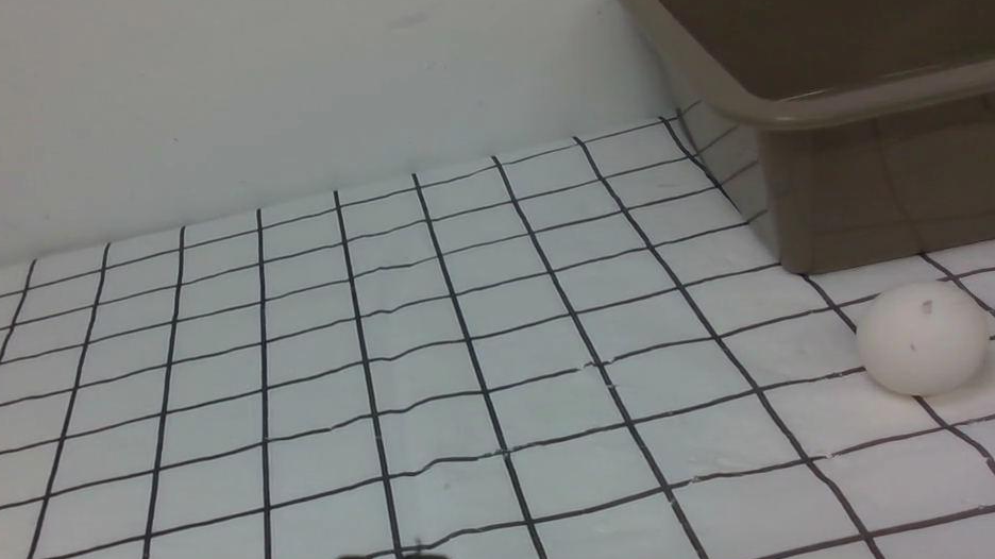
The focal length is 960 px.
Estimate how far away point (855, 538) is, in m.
0.308
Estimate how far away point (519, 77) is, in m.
0.560
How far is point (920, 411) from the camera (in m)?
0.343
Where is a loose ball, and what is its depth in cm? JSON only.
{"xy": [923, 338], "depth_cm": 33.0}
